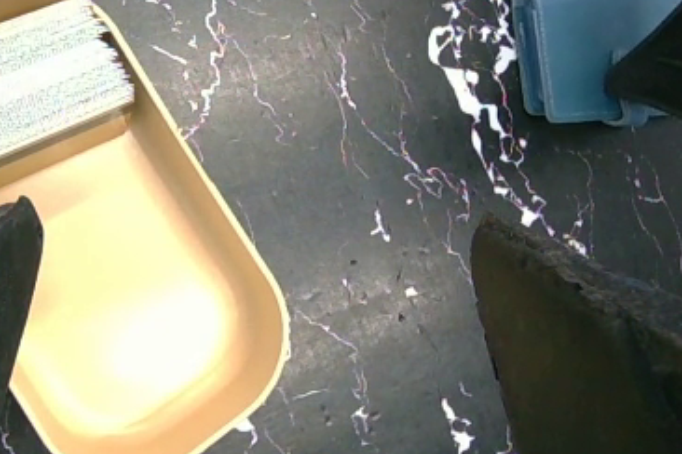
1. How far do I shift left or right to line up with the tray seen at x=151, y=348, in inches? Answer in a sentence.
The horizontal offset in the image from the tool tip to the tray seen at x=151, y=348 is 1.7 inches left.
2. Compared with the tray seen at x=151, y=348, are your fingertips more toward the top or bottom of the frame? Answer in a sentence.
The fingertips are nearer the top of the frame than the tray seen at x=151, y=348.
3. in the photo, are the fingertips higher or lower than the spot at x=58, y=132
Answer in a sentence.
In the photo, the fingertips appear lower than the spot at x=58, y=132.
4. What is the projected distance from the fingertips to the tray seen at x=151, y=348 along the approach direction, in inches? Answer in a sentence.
The fingertips would come level with the tray seen at x=151, y=348 after a forward move of 1.8 inches.
